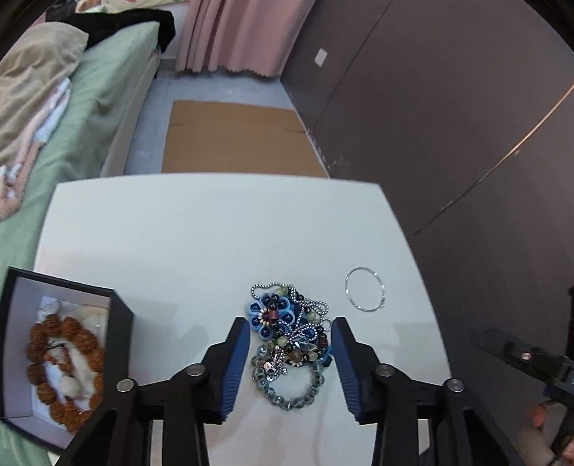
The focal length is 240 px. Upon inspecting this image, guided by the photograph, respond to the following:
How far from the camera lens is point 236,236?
0.758ft

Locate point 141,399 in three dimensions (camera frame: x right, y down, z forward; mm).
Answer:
(-49, 53, 56)

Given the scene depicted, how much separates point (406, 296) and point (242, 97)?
1.344 metres

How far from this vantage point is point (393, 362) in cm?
21.0

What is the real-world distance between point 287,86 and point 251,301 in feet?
5.111

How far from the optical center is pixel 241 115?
3.664 feet

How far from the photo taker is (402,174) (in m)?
0.697

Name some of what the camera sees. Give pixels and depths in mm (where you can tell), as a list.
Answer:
- white table (192, 239): 213 mm
- thin silver bangle (366, 289)
- bed (60, 115)
- dark wall (465, 115): 463 mm
- brown bead bracelet (62, 367)

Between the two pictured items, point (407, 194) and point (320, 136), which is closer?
point (407, 194)

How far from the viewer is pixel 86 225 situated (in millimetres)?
178

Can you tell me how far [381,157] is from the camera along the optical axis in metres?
0.775

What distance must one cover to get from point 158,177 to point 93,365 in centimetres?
19.6

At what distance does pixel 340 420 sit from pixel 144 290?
203 millimetres

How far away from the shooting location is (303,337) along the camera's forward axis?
0.628ft

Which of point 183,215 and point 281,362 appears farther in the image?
point 183,215

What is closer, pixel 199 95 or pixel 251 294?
pixel 251 294

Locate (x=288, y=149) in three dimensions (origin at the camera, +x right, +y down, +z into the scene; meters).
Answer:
(0.009, -0.385, 1.072)

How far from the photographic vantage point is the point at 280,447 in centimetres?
13.7
